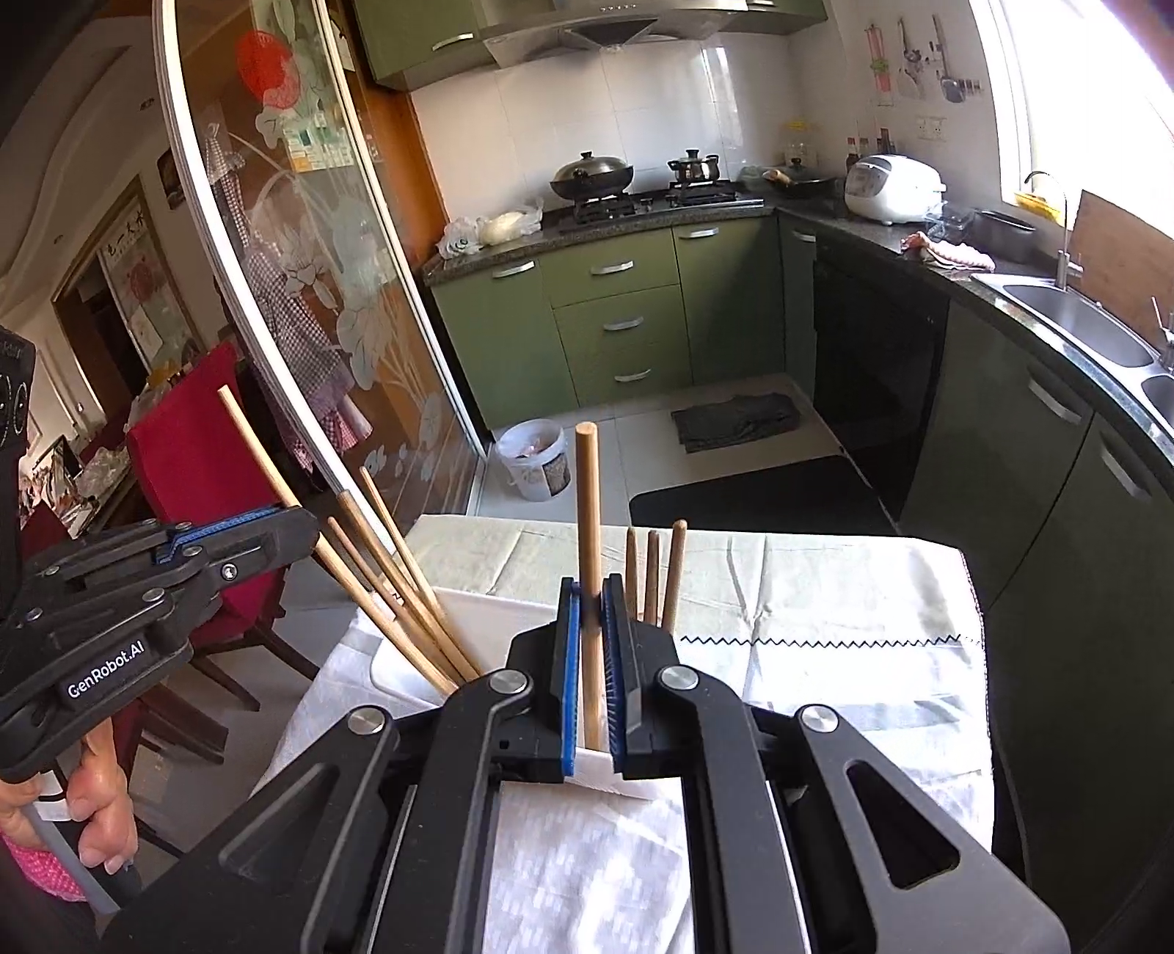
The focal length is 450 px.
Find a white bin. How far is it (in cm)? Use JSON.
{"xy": [540, 475], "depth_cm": 153.6}
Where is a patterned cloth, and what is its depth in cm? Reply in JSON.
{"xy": [315, 362], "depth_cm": 83.2}
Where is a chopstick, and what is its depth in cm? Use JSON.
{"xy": [413, 654], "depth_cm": 20.0}
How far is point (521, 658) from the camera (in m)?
0.09
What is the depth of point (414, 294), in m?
1.37
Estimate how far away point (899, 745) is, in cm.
21.9
